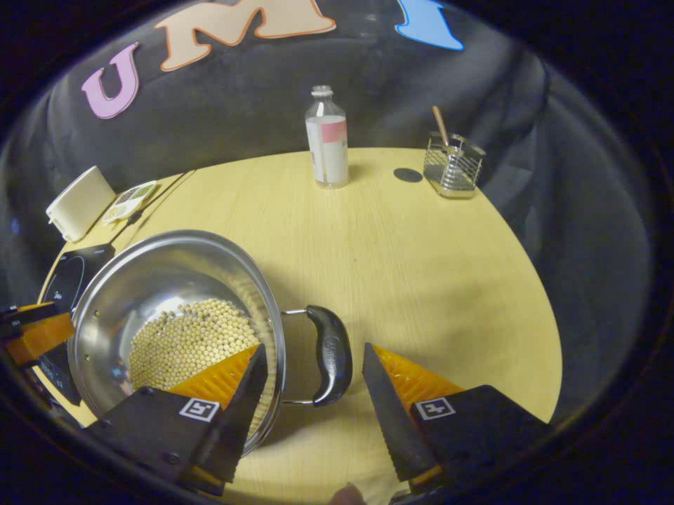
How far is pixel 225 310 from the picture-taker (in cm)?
22.1

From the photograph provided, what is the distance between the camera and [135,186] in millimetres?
445

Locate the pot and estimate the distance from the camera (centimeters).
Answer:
(166, 280), 21.1 centimeters

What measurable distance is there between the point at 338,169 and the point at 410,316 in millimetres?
270

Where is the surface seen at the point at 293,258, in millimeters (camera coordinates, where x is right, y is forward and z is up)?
(-52, 271, -8)

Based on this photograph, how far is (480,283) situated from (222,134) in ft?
1.938

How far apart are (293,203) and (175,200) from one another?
27.9 cm

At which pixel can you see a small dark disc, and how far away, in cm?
(408,174), 39.8 cm

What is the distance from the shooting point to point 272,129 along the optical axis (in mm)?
419

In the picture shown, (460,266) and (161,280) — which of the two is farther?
(460,266)

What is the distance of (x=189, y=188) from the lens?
412mm

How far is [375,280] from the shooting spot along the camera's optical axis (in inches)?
9.80

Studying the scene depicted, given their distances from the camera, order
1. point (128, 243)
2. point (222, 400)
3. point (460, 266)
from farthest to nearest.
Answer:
point (128, 243) → point (460, 266) → point (222, 400)

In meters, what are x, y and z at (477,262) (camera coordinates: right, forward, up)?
(0.189, 0.260, -0.014)

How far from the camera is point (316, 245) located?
0.932 feet

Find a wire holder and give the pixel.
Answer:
[454, 164]

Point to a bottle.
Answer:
(326, 137)

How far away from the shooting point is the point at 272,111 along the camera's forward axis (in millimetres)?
379

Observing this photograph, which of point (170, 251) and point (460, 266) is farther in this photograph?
point (460, 266)

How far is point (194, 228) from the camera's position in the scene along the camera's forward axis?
31.8cm

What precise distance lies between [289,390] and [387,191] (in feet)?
1.138
